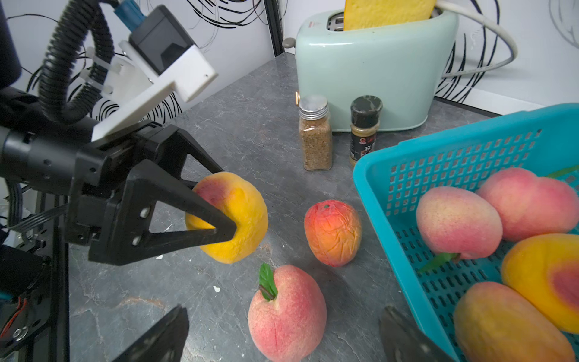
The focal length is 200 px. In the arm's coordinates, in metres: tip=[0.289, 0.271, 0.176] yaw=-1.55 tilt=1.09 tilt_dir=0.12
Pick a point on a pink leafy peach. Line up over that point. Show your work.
Pink leafy peach: pixel (291, 322)
Where the gripper would land: (308, 314)
Error right in the picture ≈ -0.016 m
Error up in the picture ≈ -0.005 m
Picture right, in the arm's axes = (cos(yaw), sin(yaw)) = (cos(-1.55), sin(-1.55)) = (0.021, -1.000)
Picture up, in the arm's axes = (-sin(yaw), cos(yaw)) = (1.000, 0.021)
Move = error right · picture right + error up · picture up = -0.016 · (0.021, -1.000) + (-0.005) · (1.000, 0.021) = (-0.005, 0.016) m
Goal = tip + move = (0.289, 0.271) + (-0.005, 0.016) = (0.284, 0.287) m
Distance to move = √((-0.005)² + 0.016²) = 0.017 m
Lined up already (within 0.02 m)? 0.017 < 0.02, so yes
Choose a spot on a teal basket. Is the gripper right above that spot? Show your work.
Teal basket: pixel (438, 146)
Where the gripper would land: (308, 314)
Error right in the picture ≈ 0.153 m
Error up in the picture ≈ 0.144 m
Picture right, in the arm's axes = (cos(yaw), sin(yaw)) = (cos(-1.55), sin(-1.55)) = (0.021, -1.000)
Picture up, in the arm's axes = (-sin(yaw), cos(yaw)) = (1.000, 0.021)
Move = error right · picture right + error up · picture up = 0.153 · (0.021, -1.000) + 0.144 · (1.000, 0.021) = (0.147, -0.150) m
Goal = tip + move = (0.289, 0.271) + (0.147, -0.150) = (0.436, 0.121) m
Distance to move = √(0.147² + (-0.150)²) = 0.210 m
Lined up (within 0.02 m)? 0.210 ≥ 0.02, so no
